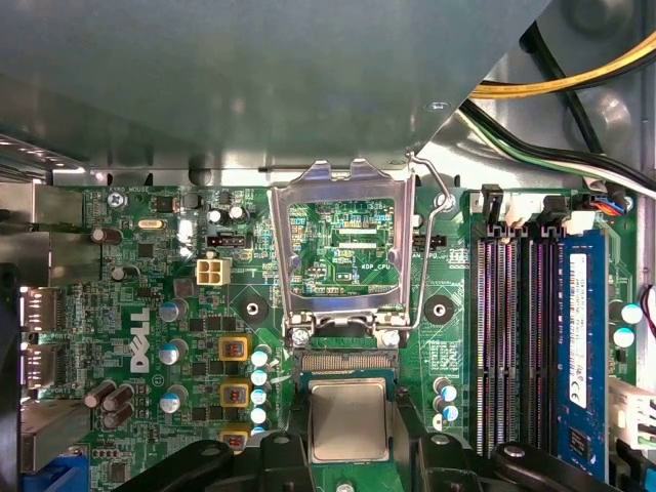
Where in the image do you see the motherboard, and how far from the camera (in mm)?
[154, 306], 165 mm

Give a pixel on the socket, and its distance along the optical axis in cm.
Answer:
(346, 360), 16.1 cm

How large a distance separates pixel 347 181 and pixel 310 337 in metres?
0.066

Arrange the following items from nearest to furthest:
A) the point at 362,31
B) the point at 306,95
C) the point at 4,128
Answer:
1. the point at 362,31
2. the point at 306,95
3. the point at 4,128

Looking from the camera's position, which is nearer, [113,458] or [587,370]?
[587,370]

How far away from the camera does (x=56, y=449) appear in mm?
143

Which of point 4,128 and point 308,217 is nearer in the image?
point 4,128

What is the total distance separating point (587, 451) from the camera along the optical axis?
137 millimetres

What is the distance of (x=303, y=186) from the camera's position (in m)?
0.135

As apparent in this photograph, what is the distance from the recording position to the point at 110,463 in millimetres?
164

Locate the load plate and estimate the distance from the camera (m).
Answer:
[344, 247], 0.165 m

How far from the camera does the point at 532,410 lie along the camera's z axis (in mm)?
158

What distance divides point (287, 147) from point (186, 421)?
11.7cm

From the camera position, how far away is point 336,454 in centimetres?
15.7

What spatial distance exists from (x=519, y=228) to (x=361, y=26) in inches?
4.52

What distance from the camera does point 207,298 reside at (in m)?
0.164

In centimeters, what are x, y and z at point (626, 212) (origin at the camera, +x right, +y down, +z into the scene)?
(11.3, -1.5, 15.2)

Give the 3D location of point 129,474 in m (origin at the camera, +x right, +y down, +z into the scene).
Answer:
(-0.081, 0.091, 0.164)

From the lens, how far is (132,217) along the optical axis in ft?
0.544

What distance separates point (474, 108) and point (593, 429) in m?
0.121
